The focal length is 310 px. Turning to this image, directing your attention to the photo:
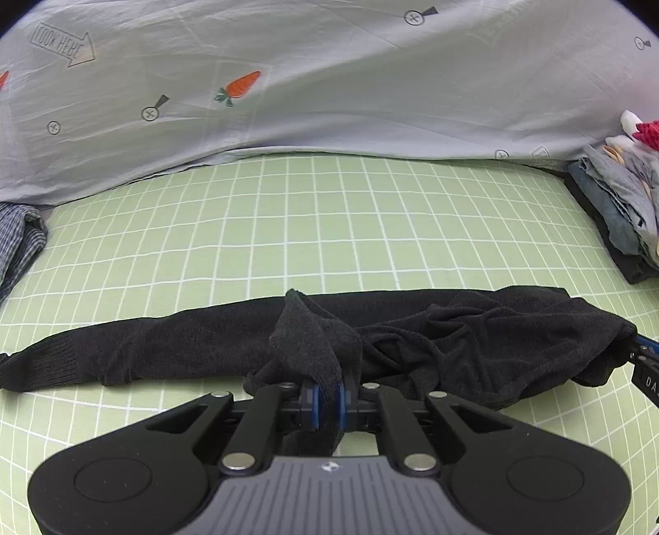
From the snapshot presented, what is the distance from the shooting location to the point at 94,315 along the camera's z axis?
0.279 meters

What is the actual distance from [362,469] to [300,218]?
1.107 feet

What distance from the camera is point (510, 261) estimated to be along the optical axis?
1.121ft

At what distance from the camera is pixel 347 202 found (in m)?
0.383

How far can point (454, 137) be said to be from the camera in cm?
44.1

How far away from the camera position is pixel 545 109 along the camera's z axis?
1.211ft

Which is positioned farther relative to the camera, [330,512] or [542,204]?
[542,204]

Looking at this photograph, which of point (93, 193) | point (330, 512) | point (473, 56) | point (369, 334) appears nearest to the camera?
point (330, 512)

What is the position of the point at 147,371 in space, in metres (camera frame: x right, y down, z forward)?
(-0.161, 0.062, 0.233)

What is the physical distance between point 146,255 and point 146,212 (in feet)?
0.305

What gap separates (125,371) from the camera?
231mm

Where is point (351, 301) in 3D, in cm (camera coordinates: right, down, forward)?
(2.0, 0.1, 27.0)

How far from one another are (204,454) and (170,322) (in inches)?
8.04

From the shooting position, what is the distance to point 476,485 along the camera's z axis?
49mm

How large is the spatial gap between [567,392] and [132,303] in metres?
0.484

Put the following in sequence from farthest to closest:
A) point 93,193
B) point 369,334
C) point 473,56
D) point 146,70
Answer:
1. point 93,193
2. point 473,56
3. point 146,70
4. point 369,334

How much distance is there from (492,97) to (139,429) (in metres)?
0.589

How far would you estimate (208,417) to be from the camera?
0.256 ft

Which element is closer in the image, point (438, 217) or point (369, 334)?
point (369, 334)

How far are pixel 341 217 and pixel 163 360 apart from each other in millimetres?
257

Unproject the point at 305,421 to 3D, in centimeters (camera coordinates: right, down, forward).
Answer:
(-0.8, 4.0, 9.7)

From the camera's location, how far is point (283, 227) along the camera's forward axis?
35.5 centimetres

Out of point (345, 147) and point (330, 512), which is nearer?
point (330, 512)
